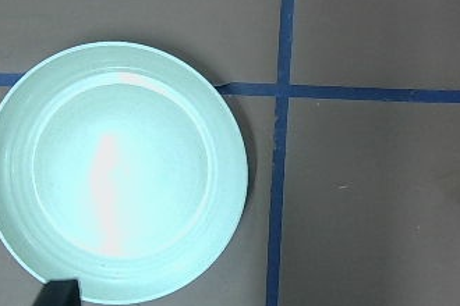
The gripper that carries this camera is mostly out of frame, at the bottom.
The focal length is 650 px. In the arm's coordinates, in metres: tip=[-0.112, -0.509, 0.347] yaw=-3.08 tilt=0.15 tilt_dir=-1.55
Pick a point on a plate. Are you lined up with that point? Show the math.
Plate: at (115, 171)
Where the gripper would land: (253, 158)
Error right in the picture ≈ -0.107 m
Error up in the picture ≈ -0.009 m
Picture right, in the arm's axes = (cos(yaw), sin(yaw)) = (cos(-3.08), sin(-3.08)) = (-0.998, -0.062)
Picture up, in the arm's axes = (-sin(yaw), cos(yaw)) = (0.062, -0.998)
Move = error right * picture right + error up * picture up = -0.107 * (-0.998, -0.062) + (-0.009) * (0.062, -0.998) = (0.106, 0.016) m
Goal = tip + move = (-0.112, -0.509) + (0.106, 0.016) = (-0.006, -0.493) m
Length of the move = sqrt(0.106^2 + 0.016^2) = 0.107 m
Lined up (within 0.02 m)? 0.107 >= 0.02, so no
